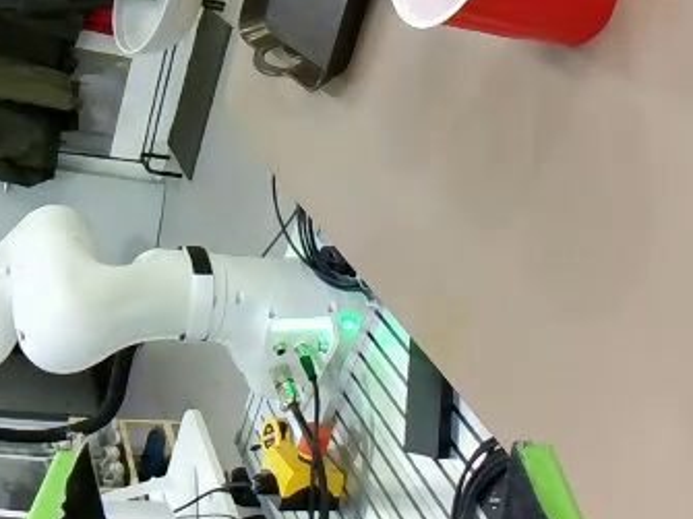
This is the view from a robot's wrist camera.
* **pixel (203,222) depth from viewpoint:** 376 centimetres
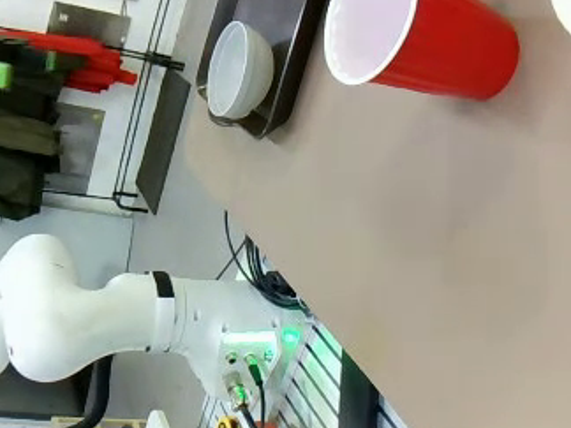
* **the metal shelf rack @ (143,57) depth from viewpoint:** 372 centimetres
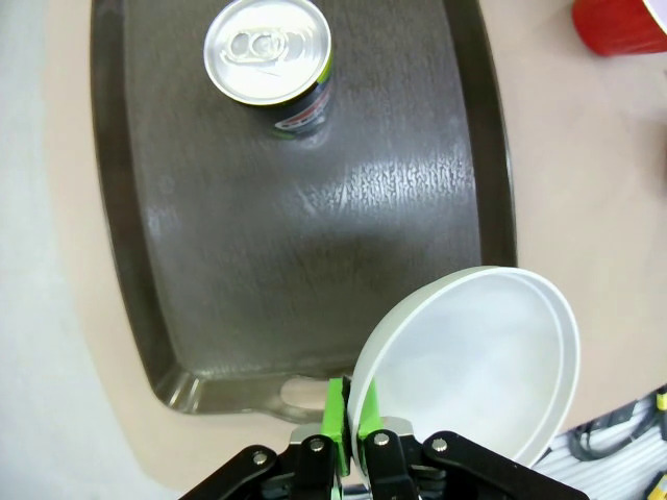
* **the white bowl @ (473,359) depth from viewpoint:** 15 centimetres
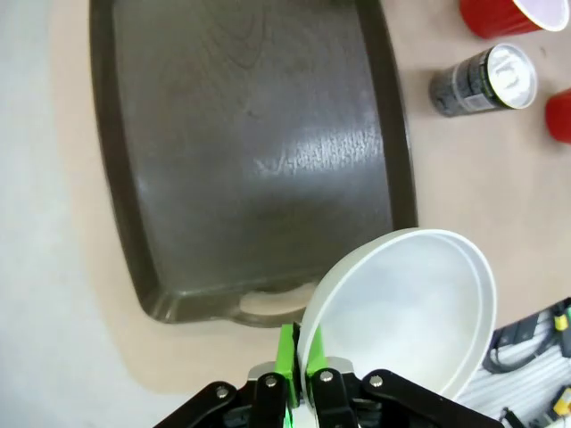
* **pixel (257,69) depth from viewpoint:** 29 centimetres
